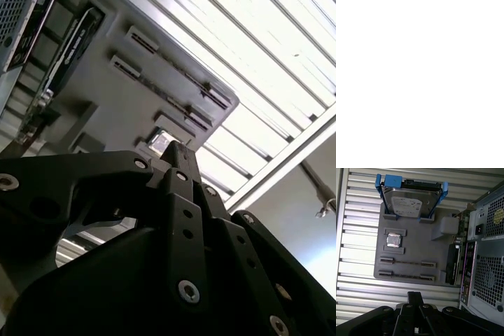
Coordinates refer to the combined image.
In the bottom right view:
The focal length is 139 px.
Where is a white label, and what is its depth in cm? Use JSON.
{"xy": [409, 202], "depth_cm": 26.8}
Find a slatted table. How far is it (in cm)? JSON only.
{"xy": [355, 238], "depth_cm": 37.5}
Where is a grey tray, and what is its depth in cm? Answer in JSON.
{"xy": [415, 244], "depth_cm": 36.9}
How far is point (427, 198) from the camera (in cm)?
24.5
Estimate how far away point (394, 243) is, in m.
0.36
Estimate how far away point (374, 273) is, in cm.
36.9
